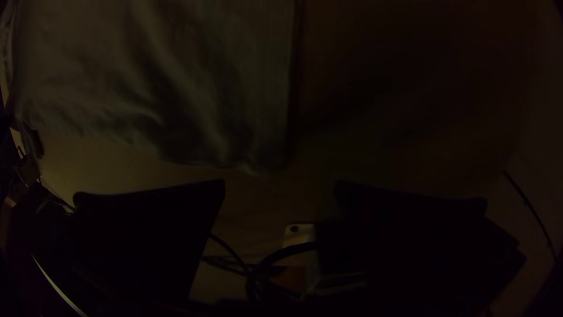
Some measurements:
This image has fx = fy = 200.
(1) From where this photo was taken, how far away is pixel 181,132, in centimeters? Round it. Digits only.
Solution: 13
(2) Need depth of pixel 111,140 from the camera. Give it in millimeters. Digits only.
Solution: 134
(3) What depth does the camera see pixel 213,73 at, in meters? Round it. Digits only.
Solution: 0.11
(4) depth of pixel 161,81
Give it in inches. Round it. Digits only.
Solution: 4
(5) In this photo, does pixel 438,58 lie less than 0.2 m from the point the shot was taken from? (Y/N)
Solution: Y
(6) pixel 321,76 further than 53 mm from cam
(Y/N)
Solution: Y
